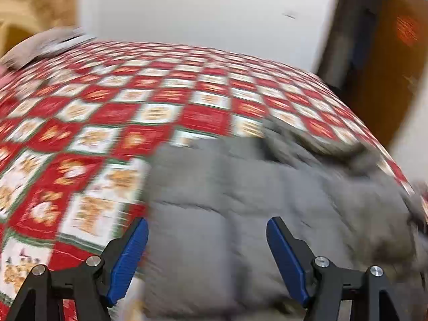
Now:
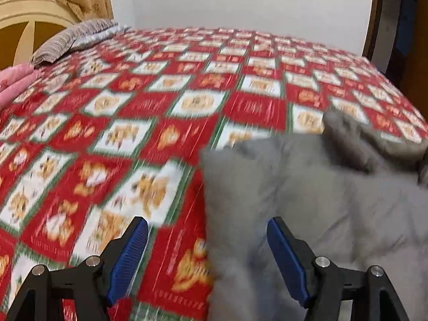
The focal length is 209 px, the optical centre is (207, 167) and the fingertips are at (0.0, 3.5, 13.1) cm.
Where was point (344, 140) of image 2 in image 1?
[274, 141]
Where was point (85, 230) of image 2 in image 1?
[69, 213]
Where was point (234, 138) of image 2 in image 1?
[187, 142]
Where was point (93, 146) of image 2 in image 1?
[69, 147]
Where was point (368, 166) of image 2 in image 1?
[301, 162]
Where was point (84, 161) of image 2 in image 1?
[62, 158]
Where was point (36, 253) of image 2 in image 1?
[24, 236]
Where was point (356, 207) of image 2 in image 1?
[289, 195]
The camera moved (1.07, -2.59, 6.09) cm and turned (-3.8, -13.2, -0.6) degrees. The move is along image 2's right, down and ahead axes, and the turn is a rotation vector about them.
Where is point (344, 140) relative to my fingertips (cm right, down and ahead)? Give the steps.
Same point in image 1: (274, 141)
Lens distortion: too large to triangulate
Depth: about 20.8 cm
Right of the camera: about 16.2 cm
Down from the camera: about -3.3 cm
From the fingertips = (right, down, depth) - fingertips = (16.2, -3.3, 20.8) - (0.0, 3.5, 13.1) = (16.2, -6.8, 7.7) cm
If I closed now, would that point be between the fingertips? no
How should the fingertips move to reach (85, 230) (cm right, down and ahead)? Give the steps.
Same point in image 1: (69, 213)
Lens distortion: too large to triangulate
Depth: about 17.6 cm
Right of the camera: about -12.1 cm
Down from the camera: about 6.3 cm
From the fingertips = (right, down, depth) - fingertips = (-12.1, 6.3, 17.6) - (0.0, 3.5, 13.1) = (-12.1, 2.8, 4.5) cm
If I closed now, would that point be between the fingertips? no
